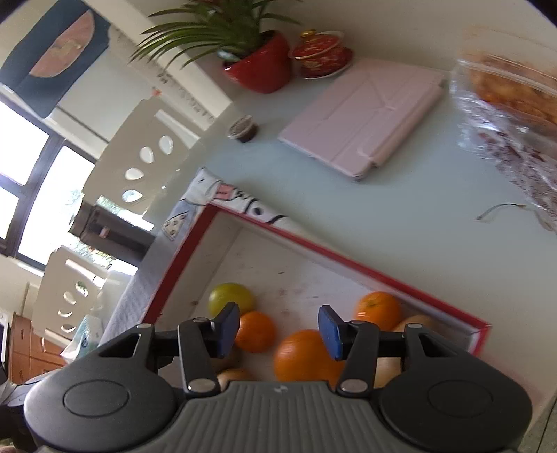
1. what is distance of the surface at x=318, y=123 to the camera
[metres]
approx. 0.357 metres
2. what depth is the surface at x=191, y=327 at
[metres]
approx. 0.087 metres
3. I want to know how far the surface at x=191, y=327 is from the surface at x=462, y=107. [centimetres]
approx. 29.4 centimetres
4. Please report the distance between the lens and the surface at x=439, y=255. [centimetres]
approx. 21.4 centimetres
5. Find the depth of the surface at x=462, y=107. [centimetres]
approx. 18.6 centimetres
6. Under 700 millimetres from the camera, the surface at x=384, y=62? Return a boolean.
true
